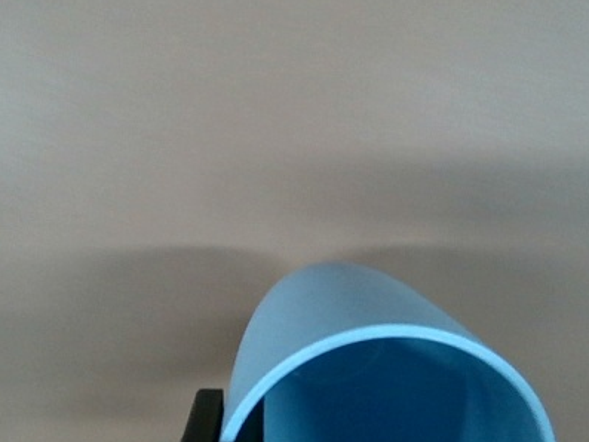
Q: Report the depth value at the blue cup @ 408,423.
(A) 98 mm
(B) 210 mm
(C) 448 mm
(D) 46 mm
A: (B) 210 mm
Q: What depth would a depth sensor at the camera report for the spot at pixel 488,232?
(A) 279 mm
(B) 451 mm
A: (A) 279 mm
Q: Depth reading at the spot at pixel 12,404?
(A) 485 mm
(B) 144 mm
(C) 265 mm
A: (C) 265 mm
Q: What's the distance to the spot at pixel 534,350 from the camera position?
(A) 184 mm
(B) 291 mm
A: (B) 291 mm
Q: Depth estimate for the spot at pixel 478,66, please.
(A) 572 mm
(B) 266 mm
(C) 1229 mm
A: (B) 266 mm
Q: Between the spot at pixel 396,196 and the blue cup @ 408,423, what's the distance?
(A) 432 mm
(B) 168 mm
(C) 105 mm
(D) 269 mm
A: (C) 105 mm
